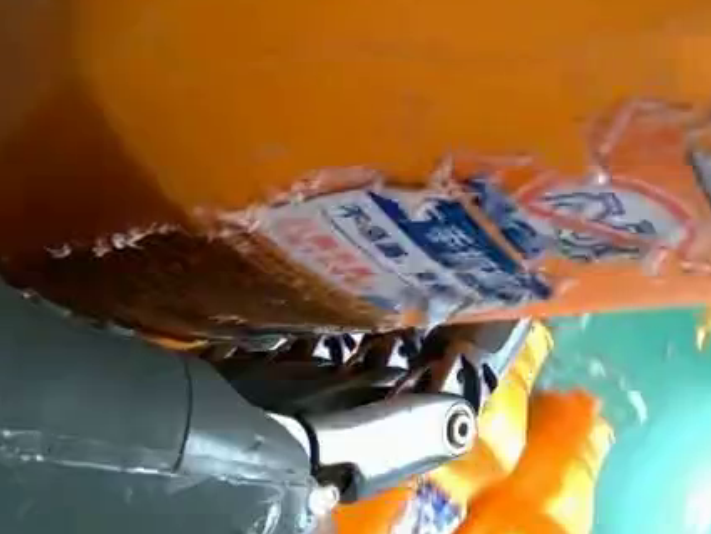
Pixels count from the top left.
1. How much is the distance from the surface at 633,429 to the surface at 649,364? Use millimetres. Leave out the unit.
50
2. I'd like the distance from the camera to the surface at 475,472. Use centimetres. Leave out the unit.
30.1
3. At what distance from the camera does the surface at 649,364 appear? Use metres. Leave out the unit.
0.502
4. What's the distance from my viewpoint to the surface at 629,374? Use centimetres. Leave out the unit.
48.9
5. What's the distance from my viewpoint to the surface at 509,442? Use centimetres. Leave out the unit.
30.5
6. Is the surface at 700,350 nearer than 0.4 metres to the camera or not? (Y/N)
N.
